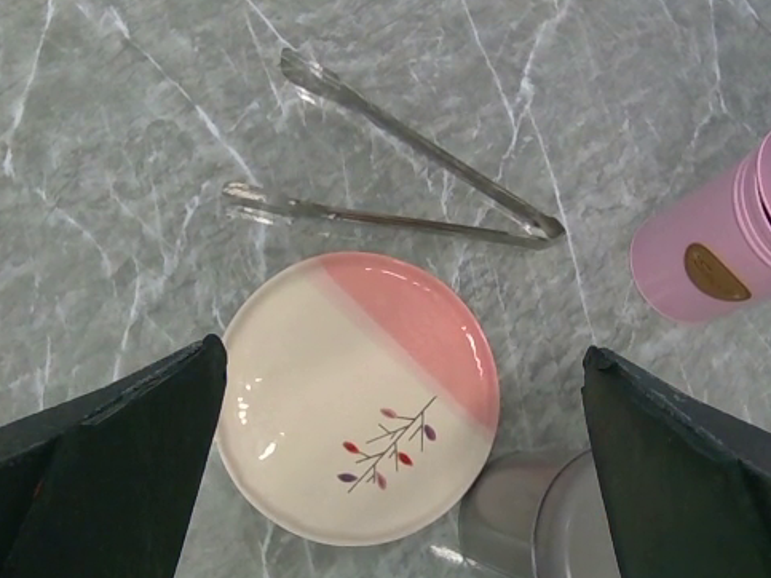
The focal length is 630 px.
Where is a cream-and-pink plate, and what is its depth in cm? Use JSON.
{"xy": [356, 430], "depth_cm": 44.8}
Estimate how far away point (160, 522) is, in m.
0.114
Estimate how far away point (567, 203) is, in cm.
55.4
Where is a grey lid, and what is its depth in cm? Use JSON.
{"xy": [577, 566], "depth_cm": 30.2}
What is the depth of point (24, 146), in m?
0.455
